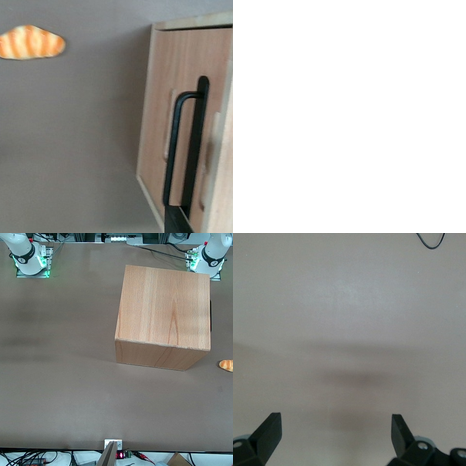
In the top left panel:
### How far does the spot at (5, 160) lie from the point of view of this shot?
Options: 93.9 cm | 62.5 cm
62.5 cm

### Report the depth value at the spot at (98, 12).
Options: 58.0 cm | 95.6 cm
58.0 cm

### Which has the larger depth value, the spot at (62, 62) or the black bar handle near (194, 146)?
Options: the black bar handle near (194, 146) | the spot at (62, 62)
the spot at (62, 62)

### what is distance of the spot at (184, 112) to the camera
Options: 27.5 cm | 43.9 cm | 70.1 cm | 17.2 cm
43.9 cm

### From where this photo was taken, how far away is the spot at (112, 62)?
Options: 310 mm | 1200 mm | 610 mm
610 mm

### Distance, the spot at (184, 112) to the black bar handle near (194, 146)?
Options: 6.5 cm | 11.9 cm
6.5 cm

